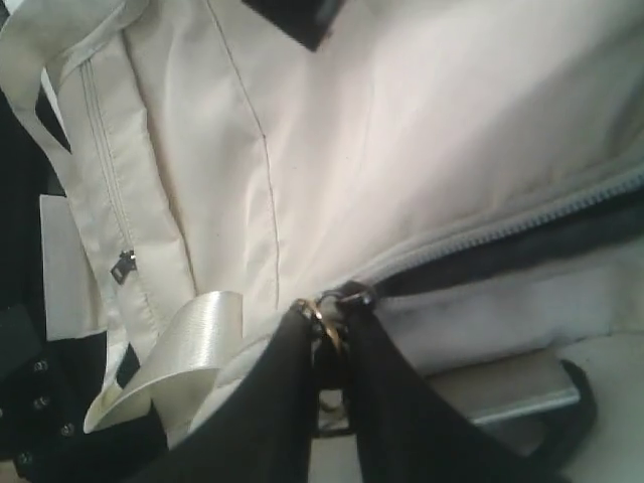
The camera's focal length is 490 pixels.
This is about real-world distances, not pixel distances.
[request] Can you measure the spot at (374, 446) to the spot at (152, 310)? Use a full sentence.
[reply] The real-world distance between the spot at (374, 446) and the spot at (152, 310) is approximately 9.6 in.
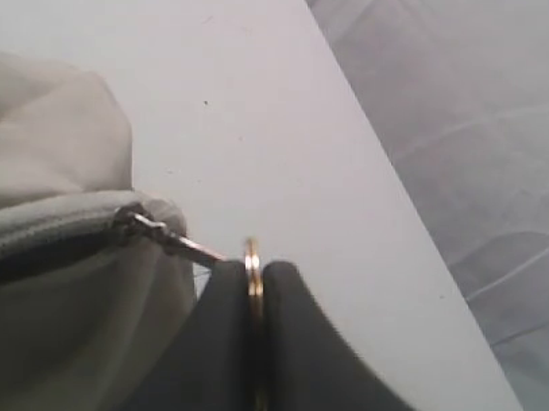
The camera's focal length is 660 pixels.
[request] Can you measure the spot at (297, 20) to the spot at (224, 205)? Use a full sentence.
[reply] The real-world distance between the spot at (297, 20) and the spot at (224, 205) is approximately 10.9 in.
